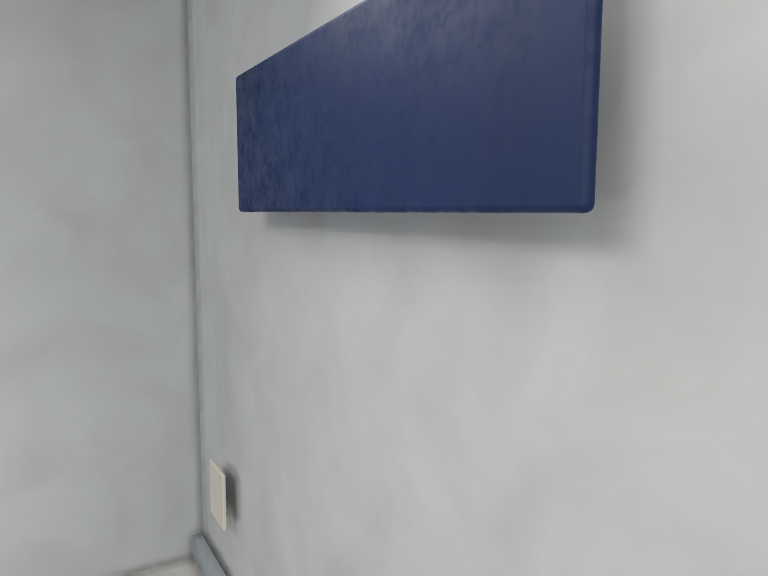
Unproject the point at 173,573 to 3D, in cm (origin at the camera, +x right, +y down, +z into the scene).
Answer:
(-84.4, 114.5, 259.2)

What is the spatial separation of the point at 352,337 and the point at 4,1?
180.4 centimetres

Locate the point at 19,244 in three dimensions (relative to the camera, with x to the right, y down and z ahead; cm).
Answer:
(-128.6, -15.3, 228.1)

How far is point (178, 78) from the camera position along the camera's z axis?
2.49 metres

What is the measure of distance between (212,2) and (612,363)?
1.94m

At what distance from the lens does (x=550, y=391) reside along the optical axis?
88.2cm

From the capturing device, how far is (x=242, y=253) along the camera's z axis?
2043 millimetres

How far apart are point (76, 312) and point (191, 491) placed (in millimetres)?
874

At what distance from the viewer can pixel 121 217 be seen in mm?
2438

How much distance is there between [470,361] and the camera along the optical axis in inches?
40.75

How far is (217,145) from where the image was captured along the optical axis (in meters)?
2.22

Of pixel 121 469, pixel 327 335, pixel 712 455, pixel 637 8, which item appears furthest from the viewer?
pixel 121 469

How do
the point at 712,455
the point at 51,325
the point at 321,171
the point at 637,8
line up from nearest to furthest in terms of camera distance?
the point at 712,455
the point at 637,8
the point at 321,171
the point at 51,325

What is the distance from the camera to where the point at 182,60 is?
248.9 cm

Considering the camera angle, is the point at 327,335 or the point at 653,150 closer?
the point at 653,150

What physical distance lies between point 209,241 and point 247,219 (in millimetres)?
460

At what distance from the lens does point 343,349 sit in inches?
56.72

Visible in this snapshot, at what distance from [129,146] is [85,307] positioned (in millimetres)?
624

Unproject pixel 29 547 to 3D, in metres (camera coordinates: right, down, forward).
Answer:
(-1.314, 0.962, 2.398)

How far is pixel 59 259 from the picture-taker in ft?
7.71

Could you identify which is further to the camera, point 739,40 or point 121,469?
point 121,469

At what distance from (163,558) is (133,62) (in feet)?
6.44

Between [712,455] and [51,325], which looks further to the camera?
[51,325]
